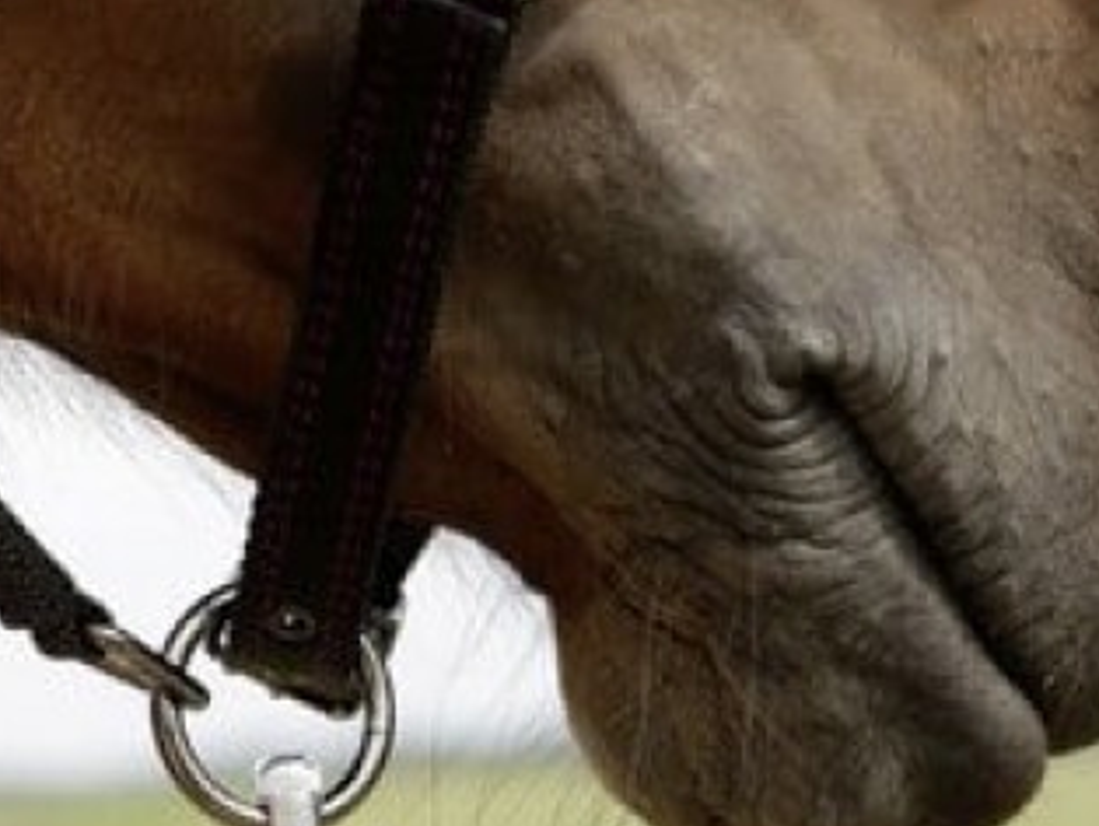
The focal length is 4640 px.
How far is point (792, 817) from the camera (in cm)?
97.5
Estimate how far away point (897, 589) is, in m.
0.959
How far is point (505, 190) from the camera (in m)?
0.945
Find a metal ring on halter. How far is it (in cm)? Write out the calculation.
Pixel: (232, 799)
Opposite edges: (148, 705), (390, 757)
Size in the image = sqrt((390 - 148)^2 + (757 - 705)^2) = 248 px
True size ≈ 5.1 cm
Depth = focal length * true size / size in the image = 4640 * 5.1 / 248 = 95.4 cm
